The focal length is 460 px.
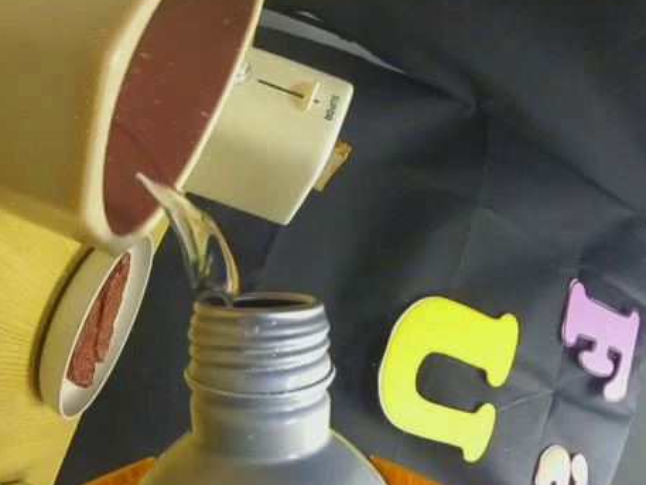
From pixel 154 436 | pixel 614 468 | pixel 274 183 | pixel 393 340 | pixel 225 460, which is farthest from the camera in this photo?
pixel 614 468

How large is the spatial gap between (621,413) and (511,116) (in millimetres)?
948

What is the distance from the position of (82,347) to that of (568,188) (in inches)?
47.77

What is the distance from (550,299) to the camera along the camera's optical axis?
98.1 cm

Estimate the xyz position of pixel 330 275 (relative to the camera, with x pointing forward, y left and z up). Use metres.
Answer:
(0.785, -0.013, -0.063)

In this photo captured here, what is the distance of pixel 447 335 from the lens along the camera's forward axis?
82.9 cm

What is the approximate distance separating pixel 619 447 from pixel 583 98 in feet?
3.470

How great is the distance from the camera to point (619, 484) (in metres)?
0.957

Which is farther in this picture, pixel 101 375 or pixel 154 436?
pixel 154 436

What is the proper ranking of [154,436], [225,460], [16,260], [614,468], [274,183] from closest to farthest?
[225,460] → [16,260] → [274,183] → [154,436] → [614,468]

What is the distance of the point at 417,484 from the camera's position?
111mm

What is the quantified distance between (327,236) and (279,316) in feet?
2.366

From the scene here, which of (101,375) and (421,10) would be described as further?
(421,10)

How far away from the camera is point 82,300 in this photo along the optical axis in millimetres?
266

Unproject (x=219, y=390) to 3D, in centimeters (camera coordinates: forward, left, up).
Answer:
(8.4, 2.0, -3.3)

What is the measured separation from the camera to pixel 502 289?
3.033 ft

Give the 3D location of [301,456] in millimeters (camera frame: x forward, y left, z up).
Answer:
(88, 3, -51)

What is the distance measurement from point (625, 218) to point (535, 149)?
0.440 metres

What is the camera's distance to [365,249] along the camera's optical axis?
2.711 feet

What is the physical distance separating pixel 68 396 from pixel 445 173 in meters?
0.862

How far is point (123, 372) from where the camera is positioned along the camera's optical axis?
606 mm

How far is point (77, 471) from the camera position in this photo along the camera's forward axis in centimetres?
53.2
